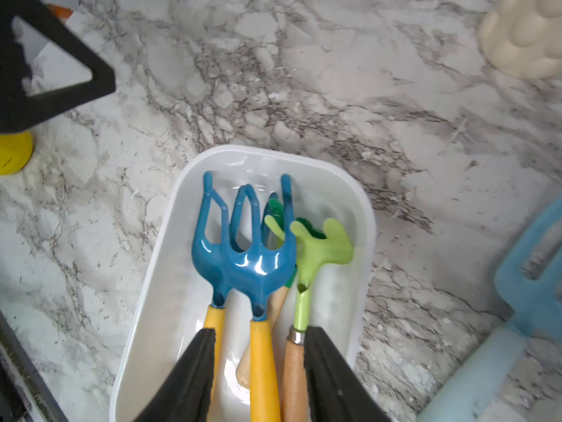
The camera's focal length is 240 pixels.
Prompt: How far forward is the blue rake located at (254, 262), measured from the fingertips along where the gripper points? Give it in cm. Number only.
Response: 9.6

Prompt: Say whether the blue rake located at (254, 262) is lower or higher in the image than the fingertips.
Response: Higher

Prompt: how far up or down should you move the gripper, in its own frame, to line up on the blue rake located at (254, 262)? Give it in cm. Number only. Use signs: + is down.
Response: 3.7

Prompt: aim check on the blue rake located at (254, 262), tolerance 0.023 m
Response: No

